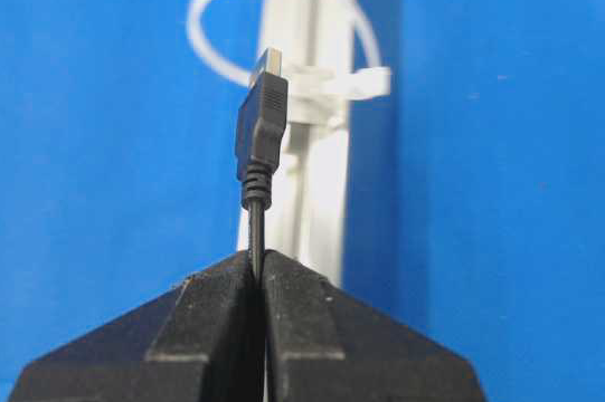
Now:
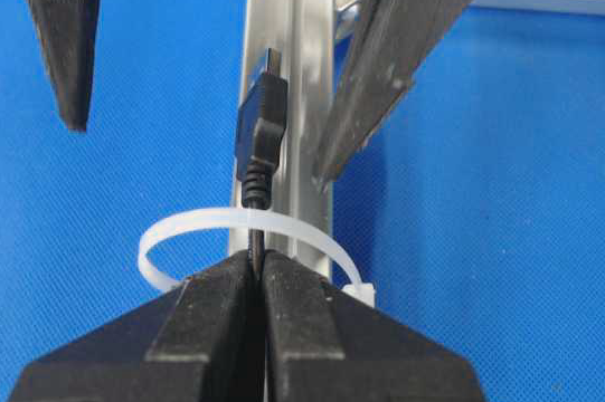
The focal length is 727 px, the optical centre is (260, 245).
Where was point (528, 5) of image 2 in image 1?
out of view
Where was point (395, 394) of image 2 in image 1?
on the gripper
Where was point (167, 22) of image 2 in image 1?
out of view
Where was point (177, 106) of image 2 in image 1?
out of view
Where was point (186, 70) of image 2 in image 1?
out of view
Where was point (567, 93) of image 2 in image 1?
out of view
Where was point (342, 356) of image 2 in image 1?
on the gripper
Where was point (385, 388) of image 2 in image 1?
on the gripper
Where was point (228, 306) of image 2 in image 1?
on the gripper
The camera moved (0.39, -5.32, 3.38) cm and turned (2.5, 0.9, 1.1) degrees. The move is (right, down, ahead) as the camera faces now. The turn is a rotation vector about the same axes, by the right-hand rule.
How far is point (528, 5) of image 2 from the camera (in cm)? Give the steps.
Match in image 1: out of view, so can't triangulate
Depth by eye ≈ 27.4 cm
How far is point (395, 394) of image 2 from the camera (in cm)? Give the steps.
Match in image 1: it moves with the camera, so can't triangulate
Depth by eye ≈ 8.3 cm
